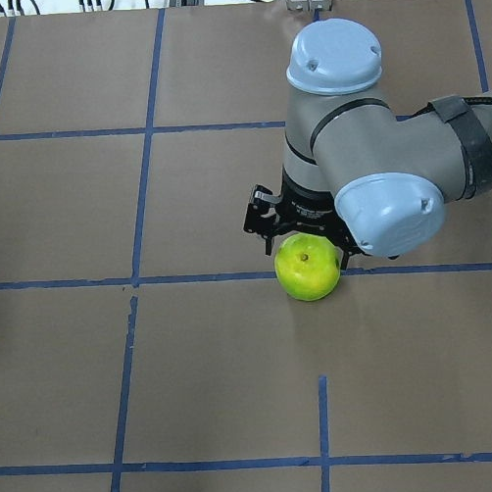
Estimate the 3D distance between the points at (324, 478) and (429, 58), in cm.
63.1
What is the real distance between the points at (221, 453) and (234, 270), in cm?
23.8
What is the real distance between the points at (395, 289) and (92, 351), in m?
0.389
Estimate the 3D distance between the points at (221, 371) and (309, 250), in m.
0.183
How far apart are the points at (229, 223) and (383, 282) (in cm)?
22.1
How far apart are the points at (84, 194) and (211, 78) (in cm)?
25.9
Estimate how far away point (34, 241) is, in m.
0.931
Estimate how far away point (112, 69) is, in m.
1.044
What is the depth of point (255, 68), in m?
1.033
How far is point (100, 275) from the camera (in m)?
0.902
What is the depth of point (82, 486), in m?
0.791
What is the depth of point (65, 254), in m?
0.915
